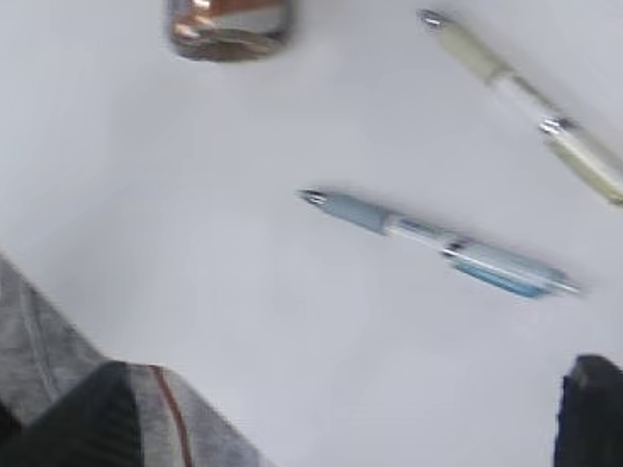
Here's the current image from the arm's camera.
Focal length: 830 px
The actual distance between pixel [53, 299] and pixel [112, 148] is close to 105 mm.
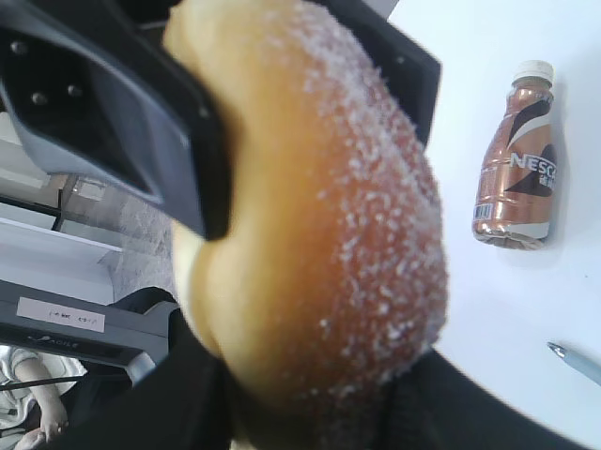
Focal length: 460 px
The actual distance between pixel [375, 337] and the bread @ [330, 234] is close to 20 mm.
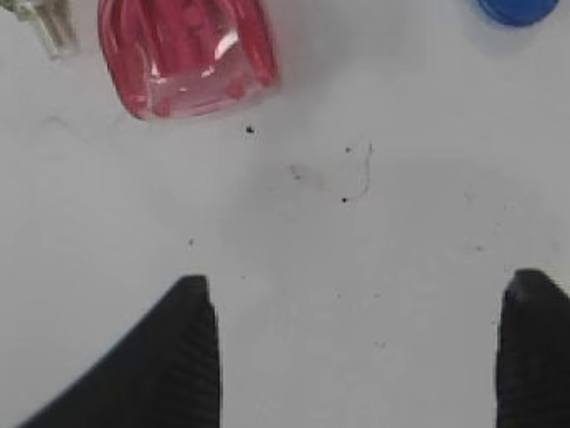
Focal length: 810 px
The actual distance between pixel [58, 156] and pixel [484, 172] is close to 112 mm.
